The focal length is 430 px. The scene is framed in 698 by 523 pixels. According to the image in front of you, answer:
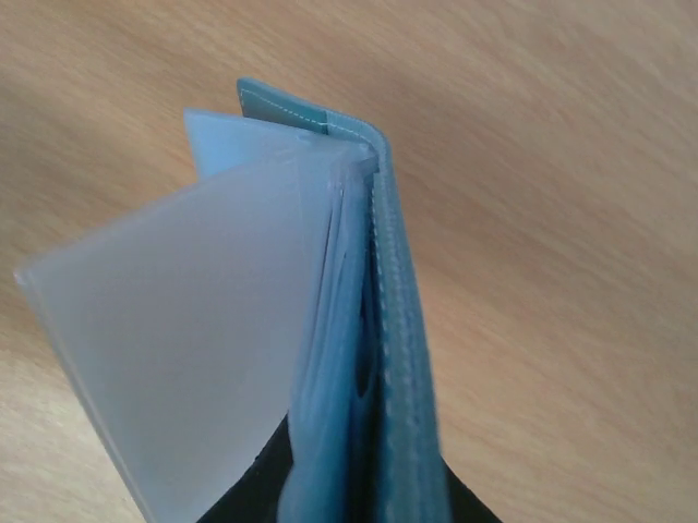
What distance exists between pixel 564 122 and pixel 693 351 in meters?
0.203

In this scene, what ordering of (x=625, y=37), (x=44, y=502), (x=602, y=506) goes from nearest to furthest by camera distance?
(x=44, y=502) < (x=602, y=506) < (x=625, y=37)

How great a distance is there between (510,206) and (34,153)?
30.6cm

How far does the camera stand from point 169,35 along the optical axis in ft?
0.870

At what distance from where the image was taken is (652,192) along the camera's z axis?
0.327m

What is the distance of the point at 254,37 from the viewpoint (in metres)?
0.275

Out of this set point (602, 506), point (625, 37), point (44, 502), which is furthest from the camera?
point (625, 37)

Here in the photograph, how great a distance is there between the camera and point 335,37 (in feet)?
0.936

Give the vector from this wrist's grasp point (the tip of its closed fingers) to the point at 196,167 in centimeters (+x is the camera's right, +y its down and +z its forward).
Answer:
(-9.2, -9.0, 16.8)

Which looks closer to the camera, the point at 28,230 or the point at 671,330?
the point at 28,230

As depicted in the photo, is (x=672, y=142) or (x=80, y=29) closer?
(x=80, y=29)

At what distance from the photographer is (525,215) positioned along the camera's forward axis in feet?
1.002

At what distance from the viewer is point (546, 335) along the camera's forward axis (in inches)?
11.99

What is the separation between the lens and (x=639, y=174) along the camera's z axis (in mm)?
325

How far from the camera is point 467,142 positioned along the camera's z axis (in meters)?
0.300

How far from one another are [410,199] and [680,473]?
29.1 centimetres

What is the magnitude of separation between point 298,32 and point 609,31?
24.0cm

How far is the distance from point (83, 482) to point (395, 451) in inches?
10.26

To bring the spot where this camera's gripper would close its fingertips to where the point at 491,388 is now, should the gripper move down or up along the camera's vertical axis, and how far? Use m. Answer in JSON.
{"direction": "down", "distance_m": 0.056}

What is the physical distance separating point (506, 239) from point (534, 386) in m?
0.106

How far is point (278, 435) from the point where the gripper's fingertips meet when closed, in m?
0.028

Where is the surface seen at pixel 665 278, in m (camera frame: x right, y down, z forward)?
(0.245, 0.015, 0.326)

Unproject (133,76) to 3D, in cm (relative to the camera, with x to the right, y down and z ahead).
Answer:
(-13.0, -11.1, 26.0)

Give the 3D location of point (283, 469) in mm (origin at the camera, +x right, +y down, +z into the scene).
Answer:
(-9, 30, 60)

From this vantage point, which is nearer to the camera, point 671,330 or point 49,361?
point 49,361

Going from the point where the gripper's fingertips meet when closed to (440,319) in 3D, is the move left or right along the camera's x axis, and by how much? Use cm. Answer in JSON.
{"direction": "right", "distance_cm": 6.3}

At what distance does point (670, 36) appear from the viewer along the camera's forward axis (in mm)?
337
